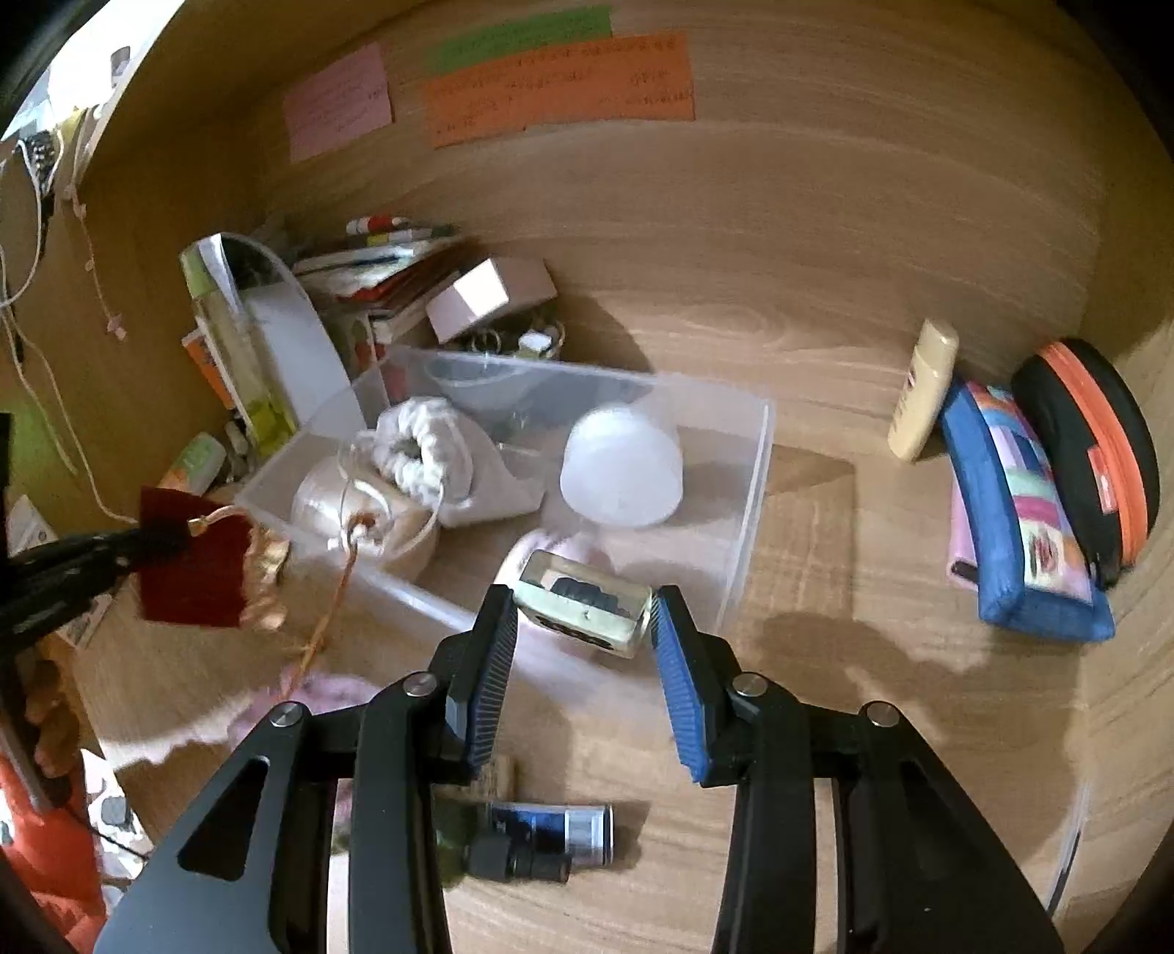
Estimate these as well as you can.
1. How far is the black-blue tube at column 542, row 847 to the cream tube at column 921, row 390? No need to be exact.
32 cm
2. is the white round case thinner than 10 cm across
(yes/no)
Yes
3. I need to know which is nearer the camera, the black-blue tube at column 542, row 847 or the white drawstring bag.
The black-blue tube
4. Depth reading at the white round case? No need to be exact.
23 cm
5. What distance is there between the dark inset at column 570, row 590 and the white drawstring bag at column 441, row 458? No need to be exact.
12 cm
